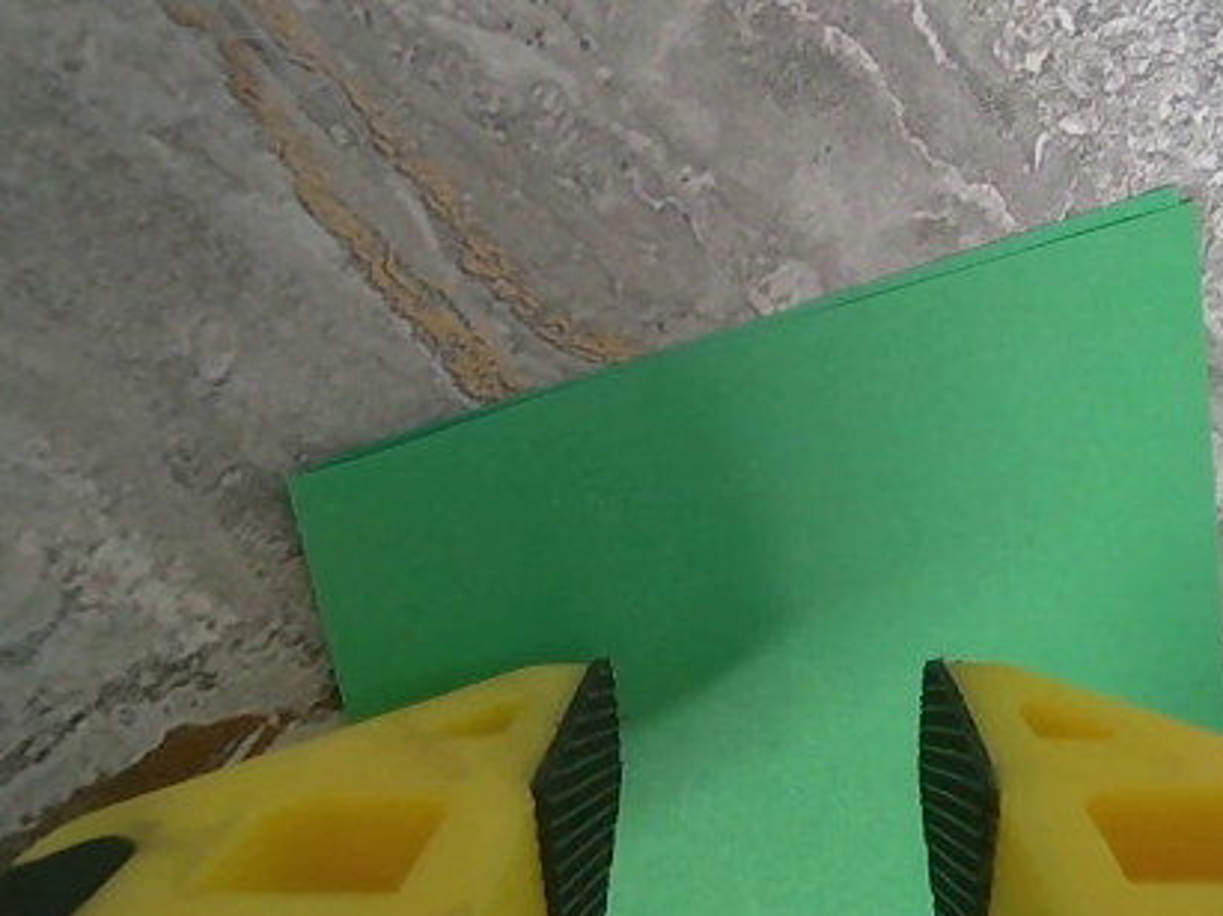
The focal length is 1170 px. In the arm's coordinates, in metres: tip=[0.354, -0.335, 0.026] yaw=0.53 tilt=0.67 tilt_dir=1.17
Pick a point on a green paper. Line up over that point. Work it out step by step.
Green paper: pixel (891, 462)
Where the gripper would land: (710, 686)
Offset right in the image ≈ 0.018 m
Offset up in the image ≈ 0.017 m
Image right, in the arm's axes = (cos(yaw), sin(yaw)) = (cos(0.53), sin(0.53)) = (0.863, 0.506)
Image up, in the arm's axes = (-sin(yaw), cos(yaw)) = (-0.506, 0.863)
Move = offset right · image right + offset up · image up = 0.018 · (0.863, 0.506) + 0.017 · (-0.506, 0.863) = (0.007, 0.024) m
Goal = tip + move = (0.354, -0.335) + (0.007, 0.024) = (0.361, -0.311) m
Length of the move = √(0.007² + 0.024²) = 0.025 m
Already lined up (within 0.02 m)? 0.025 ≥ 0.02, so no
